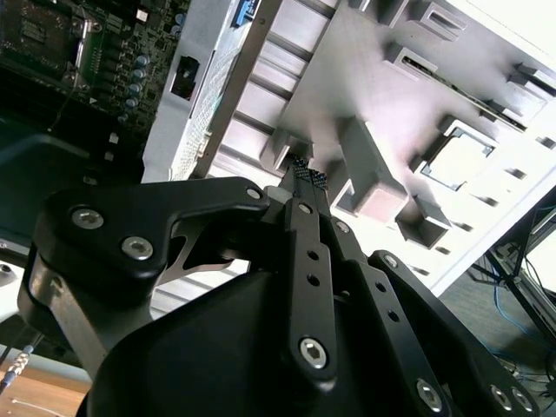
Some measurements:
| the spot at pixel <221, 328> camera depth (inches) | 2.6 |
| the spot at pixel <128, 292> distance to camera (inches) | 2.7 |
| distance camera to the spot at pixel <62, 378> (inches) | 31.7 |
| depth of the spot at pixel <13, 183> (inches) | 10.7 |
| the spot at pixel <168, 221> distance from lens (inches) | 3.3 |
